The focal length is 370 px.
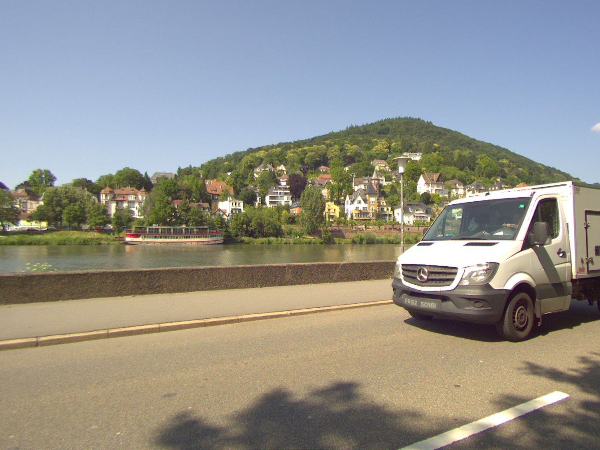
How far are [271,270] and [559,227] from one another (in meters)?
6.71

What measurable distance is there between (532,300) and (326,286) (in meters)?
5.08

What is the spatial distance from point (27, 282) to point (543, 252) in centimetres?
958

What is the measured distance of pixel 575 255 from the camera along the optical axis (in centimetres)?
629

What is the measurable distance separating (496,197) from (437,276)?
206 cm

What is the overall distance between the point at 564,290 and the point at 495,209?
2.30 meters

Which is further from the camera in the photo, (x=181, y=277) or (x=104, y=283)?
(x=181, y=277)

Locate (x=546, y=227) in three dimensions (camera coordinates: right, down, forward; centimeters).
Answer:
(400, 3, 601)

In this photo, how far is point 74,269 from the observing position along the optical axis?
7896 millimetres

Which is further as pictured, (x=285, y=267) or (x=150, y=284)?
(x=285, y=267)

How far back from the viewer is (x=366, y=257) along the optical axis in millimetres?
12439

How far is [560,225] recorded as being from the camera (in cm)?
588

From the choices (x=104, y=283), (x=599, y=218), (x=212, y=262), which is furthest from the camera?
(x=212, y=262)

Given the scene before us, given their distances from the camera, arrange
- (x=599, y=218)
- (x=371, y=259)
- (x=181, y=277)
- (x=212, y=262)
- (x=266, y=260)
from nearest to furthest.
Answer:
(x=599, y=218), (x=181, y=277), (x=212, y=262), (x=266, y=260), (x=371, y=259)

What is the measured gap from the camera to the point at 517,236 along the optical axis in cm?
597

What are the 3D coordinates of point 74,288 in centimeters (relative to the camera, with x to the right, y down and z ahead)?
(-486, 133, 793)

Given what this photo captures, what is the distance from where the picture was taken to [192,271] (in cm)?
920

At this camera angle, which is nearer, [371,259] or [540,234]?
[540,234]

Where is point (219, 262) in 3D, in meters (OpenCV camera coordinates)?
(-2.16, 0.96, 9.91)

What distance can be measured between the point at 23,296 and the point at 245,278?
188 inches

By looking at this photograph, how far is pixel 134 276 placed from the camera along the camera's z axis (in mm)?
8502

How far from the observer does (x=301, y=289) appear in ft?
30.2

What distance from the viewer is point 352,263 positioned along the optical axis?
38.3ft
